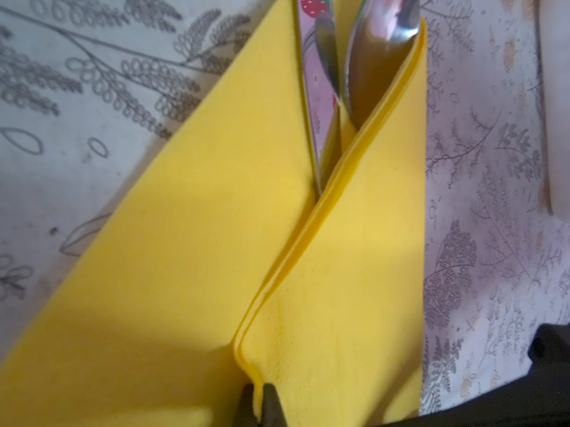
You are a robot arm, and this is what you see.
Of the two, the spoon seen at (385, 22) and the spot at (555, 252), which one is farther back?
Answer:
The spot at (555, 252)
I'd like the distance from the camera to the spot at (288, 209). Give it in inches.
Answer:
3.8 inches
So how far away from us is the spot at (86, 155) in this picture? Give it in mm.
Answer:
63 millimetres
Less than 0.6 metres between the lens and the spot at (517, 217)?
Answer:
Yes
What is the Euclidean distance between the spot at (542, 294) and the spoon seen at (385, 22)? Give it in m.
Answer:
0.341 metres
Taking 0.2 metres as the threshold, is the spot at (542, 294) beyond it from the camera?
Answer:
Yes
